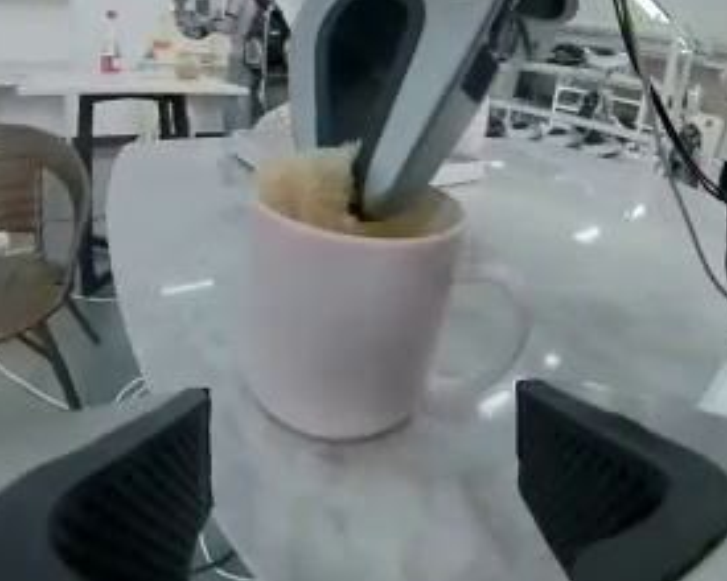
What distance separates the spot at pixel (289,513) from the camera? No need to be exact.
5 inches

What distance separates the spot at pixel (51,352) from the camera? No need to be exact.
26 inches

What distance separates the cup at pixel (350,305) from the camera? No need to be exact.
5 inches

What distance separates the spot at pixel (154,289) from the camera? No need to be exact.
9 inches

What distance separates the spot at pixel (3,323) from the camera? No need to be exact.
23 inches

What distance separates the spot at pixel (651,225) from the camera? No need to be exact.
19 inches

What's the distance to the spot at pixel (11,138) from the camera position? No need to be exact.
29 inches

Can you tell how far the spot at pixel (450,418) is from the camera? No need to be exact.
7 inches

